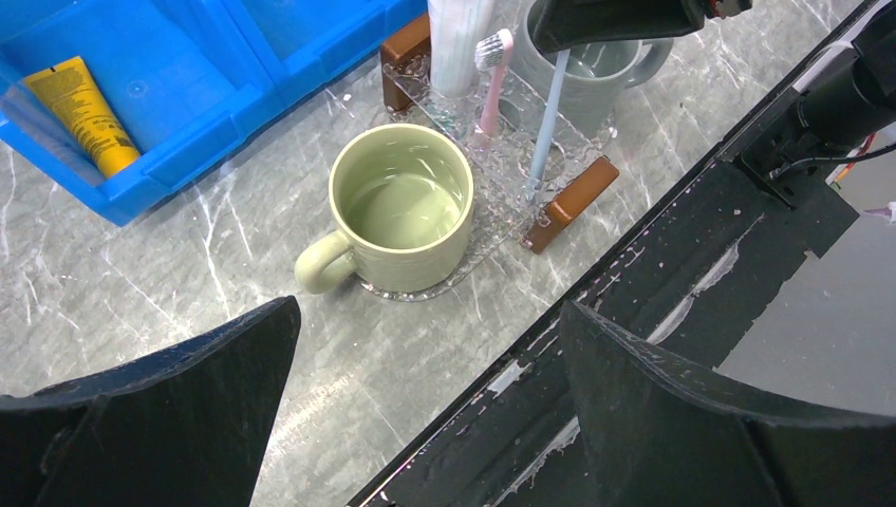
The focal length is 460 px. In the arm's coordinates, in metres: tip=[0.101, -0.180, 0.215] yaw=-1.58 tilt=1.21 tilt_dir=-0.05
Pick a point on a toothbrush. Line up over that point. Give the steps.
Toothbrush: at (496, 47)
Going straight down, the gripper lands at: (407, 365)
Gap right in the picture ≈ 0.030 m
Gap up in the picture ≈ 0.127 m
Picture right, in the arm's axes = (cos(yaw), sin(yaw)) = (cos(-1.58), sin(-1.58)) = (-0.009, -1.000)
Picture up, in the arm's axes = (-sin(yaw), cos(yaw)) = (1.000, -0.009)
Move = gap right · picture right + gap up · picture up = 0.030 · (-0.009, -1.000) + 0.127 · (1.000, -0.009) = (0.127, -0.031) m
Goal = tip + move = (0.101, -0.180) + (0.127, -0.031) = (0.228, -0.211) m
Length of the move = √(0.127² + (-0.031)²) = 0.131 m
Lined up to begin with (within 0.02 m)? 0.131 ≥ 0.02, so no
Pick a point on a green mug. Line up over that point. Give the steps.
Green mug: at (418, 173)
Going straight down, the gripper lands at: (407, 365)
Gap right in the picture ≈ 0.002 m
Gap up in the picture ≈ 0.142 m
Picture right, in the arm's axes = (cos(yaw), sin(yaw)) = (cos(-1.58), sin(-1.58)) = (-0.009, -1.000)
Picture up, in the arm's axes = (-sin(yaw), cos(yaw)) = (1.000, -0.009)
Move = gap right · picture right + gap up · picture up = 0.002 · (-0.009, -1.000) + 0.142 · (1.000, -0.009) = (0.142, -0.003) m
Goal = tip + move = (0.101, -0.180) + (0.142, -0.003) = (0.243, -0.183) m
Length of the move = √(0.142² + (-0.003)²) = 0.142 m
Lined up to begin with (within 0.02 m)? 0.142 ≥ 0.02, so no
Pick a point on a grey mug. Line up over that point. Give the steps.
Grey mug: at (598, 81)
Going straight down, the gripper lands at: (407, 365)
Gap right in the picture ≈ 0.125 m
Gap up in the picture ≈ 0.191 m
Picture right, in the arm's axes = (cos(yaw), sin(yaw)) = (cos(-1.58), sin(-1.58)) = (-0.009, -1.000)
Picture up, in the arm's axes = (-sin(yaw), cos(yaw)) = (1.000, -0.009)
Move = gap right · picture right + gap up · picture up = 0.125 · (-0.009, -1.000) + 0.191 · (1.000, -0.009) = (0.190, -0.127) m
Goal = tip + move = (0.101, -0.180) + (0.190, -0.127) = (0.291, -0.307) m
Length of the move = √(0.190² + (-0.127)²) = 0.229 m
Lined up to begin with (within 0.02 m)? 0.229 ≥ 0.02, so no
